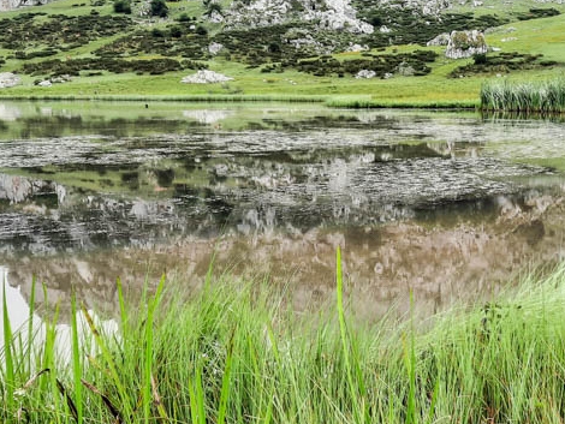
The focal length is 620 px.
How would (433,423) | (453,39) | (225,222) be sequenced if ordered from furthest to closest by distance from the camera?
(453,39) > (225,222) > (433,423)

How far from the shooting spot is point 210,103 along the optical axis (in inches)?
1986

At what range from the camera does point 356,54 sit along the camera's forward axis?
255ft

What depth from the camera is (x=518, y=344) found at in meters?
3.37

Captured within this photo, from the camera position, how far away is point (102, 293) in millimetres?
6293

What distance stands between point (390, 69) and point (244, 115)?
1398 inches

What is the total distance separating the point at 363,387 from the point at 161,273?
427 cm

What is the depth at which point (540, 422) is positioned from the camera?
2.61 metres

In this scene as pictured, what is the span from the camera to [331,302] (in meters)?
4.84

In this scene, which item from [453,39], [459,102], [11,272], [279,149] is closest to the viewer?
[11,272]

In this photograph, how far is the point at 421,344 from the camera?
3.60 m

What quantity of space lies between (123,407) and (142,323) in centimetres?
99

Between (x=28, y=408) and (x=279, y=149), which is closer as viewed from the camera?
(x=28, y=408)

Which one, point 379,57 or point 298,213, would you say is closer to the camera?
point 298,213

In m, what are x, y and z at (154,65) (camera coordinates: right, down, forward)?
(-14.79, -17.60, 77.95)

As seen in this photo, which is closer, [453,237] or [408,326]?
[408,326]

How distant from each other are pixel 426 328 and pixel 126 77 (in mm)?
74127

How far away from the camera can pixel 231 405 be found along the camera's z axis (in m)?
3.07

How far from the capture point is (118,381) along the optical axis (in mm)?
2408

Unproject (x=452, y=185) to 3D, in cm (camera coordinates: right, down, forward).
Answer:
(331, -52, 1170)

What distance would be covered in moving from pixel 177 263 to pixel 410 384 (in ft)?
16.7

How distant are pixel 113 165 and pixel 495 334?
13.8 m

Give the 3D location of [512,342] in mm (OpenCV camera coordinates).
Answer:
(1303, 743, 3364)
